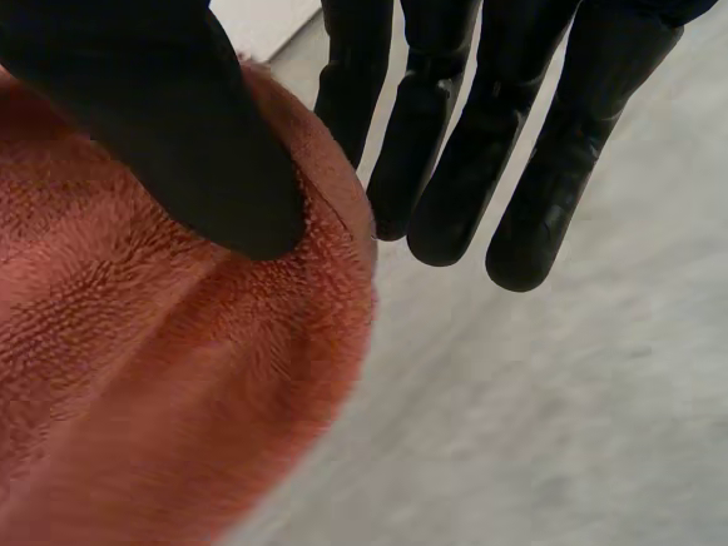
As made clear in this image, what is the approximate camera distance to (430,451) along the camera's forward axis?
57.7 centimetres

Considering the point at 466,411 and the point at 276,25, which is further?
the point at 276,25

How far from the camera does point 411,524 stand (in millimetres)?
554

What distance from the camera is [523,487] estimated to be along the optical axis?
21.10 inches

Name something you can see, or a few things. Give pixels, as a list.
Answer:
- towel [134, 395]

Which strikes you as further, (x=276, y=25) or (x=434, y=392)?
(x=276, y=25)

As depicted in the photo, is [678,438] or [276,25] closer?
[678,438]

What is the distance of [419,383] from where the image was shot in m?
0.610

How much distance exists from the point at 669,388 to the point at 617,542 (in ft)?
0.558

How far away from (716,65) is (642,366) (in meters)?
0.419

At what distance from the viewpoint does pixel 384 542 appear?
0.555 m

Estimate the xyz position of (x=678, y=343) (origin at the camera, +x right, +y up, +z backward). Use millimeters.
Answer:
(350, -79, -542)

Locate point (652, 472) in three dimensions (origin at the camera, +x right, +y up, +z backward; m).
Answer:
(0.300, -0.208, -0.507)

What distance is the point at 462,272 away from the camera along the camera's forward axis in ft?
2.127

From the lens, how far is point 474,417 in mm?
578

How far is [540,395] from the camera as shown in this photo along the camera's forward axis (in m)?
0.565

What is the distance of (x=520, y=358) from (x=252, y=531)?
15.32 inches

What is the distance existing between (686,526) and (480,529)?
0.201 meters
